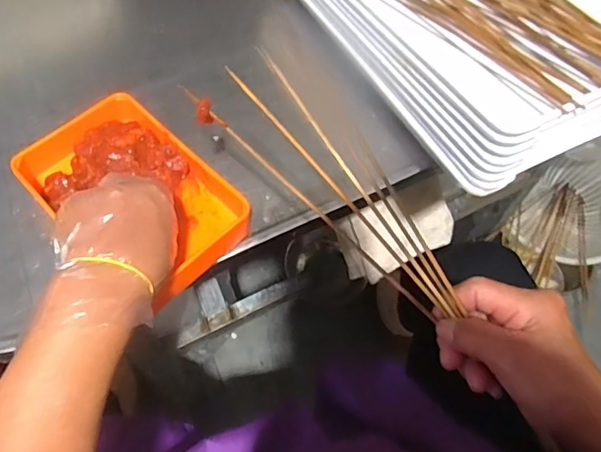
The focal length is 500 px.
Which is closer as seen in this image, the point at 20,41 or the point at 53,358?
the point at 53,358

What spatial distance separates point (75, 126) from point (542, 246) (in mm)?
744

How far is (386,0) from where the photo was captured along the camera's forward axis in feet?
1.566

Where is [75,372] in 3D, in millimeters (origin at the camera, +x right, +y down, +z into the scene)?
(-121, 77, 267)

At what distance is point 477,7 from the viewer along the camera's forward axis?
456 millimetres

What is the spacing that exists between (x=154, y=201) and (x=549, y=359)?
263 millimetres

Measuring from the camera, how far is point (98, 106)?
445 millimetres

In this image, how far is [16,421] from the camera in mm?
252

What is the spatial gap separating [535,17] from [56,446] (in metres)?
0.477

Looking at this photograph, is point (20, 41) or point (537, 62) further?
point (20, 41)

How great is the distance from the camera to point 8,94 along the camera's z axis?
0.481m

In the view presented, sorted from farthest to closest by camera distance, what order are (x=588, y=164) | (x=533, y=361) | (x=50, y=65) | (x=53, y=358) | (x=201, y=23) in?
(x=588, y=164) → (x=201, y=23) → (x=50, y=65) → (x=533, y=361) → (x=53, y=358)

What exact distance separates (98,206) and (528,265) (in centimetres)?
75.4

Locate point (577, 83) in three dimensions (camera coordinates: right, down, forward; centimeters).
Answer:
(22.5, -11.9, 41.1)

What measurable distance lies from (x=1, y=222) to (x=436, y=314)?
1.211 ft

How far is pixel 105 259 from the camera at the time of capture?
297 mm

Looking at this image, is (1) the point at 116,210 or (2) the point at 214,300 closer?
(1) the point at 116,210

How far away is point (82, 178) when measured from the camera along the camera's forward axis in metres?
0.417

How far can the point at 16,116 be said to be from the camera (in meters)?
0.471

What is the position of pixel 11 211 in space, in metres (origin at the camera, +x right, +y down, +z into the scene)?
(-0.261, -0.014, 0.429)

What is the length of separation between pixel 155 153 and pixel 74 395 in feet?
0.744

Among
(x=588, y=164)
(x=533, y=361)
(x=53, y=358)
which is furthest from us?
(x=588, y=164)

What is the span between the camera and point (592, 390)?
30.1 centimetres
